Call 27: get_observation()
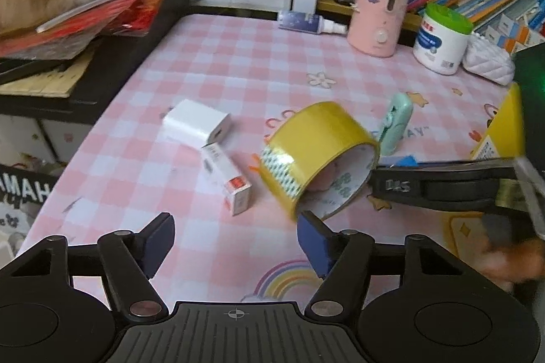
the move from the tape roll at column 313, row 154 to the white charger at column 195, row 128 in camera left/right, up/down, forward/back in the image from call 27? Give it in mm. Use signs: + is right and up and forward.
(-86, 21, 94)
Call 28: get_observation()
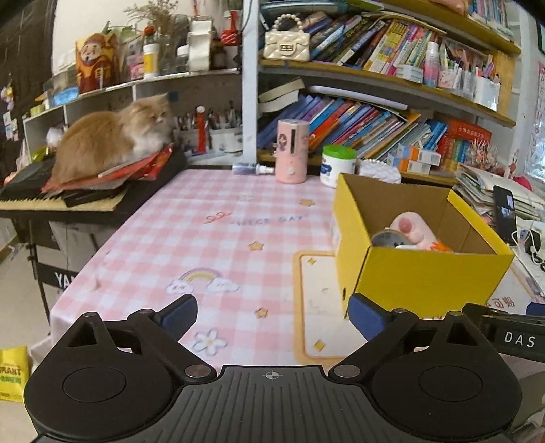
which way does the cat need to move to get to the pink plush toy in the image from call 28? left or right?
right
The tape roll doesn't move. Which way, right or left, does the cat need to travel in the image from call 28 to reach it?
right
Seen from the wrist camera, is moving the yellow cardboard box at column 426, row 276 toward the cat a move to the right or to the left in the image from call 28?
left
